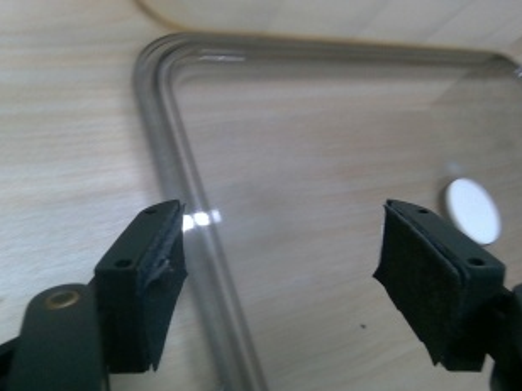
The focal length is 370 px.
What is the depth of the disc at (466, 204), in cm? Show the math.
True size ≈ 3.6 cm
Opposite edges: (447, 185), (498, 236)
Size in the image = √((498 − 447)² + (236 − 185)²) = 72 px
Depth = focal length × true size ÷ size in the image = 370 × 3.6 ÷ 72 = 18.5 cm
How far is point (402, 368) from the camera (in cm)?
14.0
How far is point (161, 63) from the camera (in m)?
0.145
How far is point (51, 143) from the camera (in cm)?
11.7
